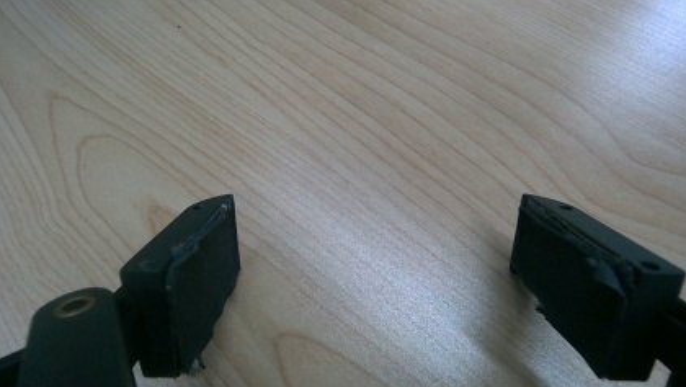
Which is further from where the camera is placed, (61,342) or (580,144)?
(580,144)

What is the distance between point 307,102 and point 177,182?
0.054 metres

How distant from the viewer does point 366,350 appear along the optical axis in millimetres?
92

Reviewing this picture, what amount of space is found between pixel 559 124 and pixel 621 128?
0.022 m

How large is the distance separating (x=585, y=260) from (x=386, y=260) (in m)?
0.051

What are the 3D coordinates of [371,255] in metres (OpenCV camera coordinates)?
(0.008, 0.018, 0.104)

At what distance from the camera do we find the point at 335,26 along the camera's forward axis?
154 mm

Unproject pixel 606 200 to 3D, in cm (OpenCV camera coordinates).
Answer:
(8.4, 0.2, 11.2)

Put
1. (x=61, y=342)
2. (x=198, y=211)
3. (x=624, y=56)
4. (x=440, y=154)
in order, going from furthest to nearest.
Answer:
(x=624, y=56), (x=440, y=154), (x=198, y=211), (x=61, y=342)

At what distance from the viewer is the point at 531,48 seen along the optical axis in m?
0.147

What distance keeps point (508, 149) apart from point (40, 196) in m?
0.157

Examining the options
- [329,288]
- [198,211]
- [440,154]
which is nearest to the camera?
[198,211]

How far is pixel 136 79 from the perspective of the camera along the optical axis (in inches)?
5.53

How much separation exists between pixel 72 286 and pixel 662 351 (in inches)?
5.34

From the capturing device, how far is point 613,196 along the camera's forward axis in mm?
113

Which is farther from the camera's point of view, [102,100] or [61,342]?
[102,100]

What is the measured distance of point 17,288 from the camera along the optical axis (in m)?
0.101

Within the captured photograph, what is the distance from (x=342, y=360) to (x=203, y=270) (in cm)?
4.5

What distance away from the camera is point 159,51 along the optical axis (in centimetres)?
14.8

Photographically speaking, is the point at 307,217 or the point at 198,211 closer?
the point at 198,211

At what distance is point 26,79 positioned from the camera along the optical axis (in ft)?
0.463

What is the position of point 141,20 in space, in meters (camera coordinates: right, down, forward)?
(-0.090, -0.078, 0.158)

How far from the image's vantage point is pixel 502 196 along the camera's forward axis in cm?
11.3
